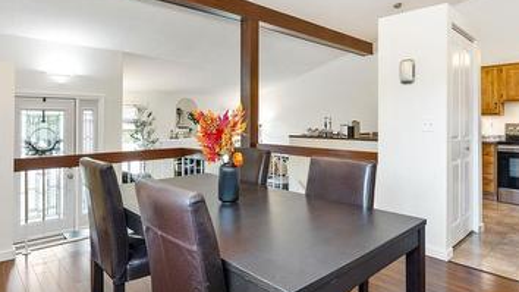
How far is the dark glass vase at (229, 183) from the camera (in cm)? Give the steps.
Opposite edges: (228, 162), (228, 203)
Actual size ≈ 22.6 cm
Size in pixels = 203 - 162 = 41 px
Focal length ≈ 350 px
Distance from the camera = focal length * actual size / size in pixels = 350 * 22.6 / 41 = 192.9 cm
